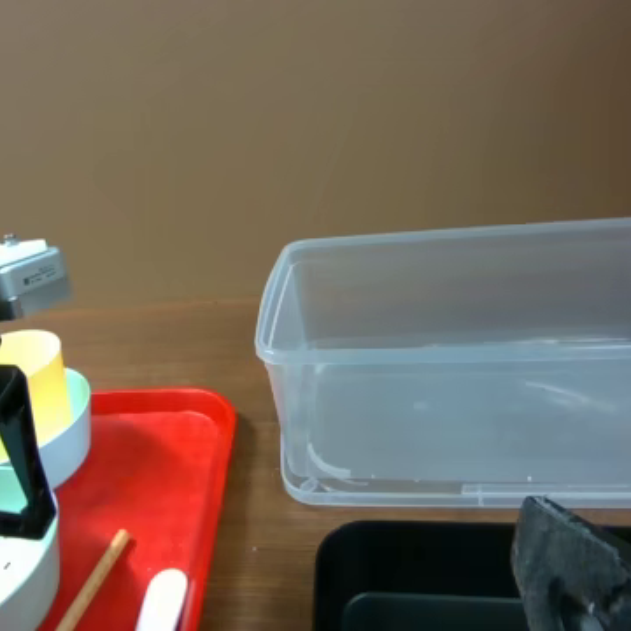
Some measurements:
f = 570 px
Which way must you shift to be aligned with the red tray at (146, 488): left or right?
left

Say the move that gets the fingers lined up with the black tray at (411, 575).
right 3.2 in, down 6.2 in

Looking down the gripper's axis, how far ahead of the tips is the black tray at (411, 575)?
4.9 in

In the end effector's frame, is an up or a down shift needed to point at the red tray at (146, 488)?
down

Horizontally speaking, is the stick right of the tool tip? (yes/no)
no

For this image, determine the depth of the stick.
11.7 in

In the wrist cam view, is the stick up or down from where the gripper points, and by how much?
down 7.3 in

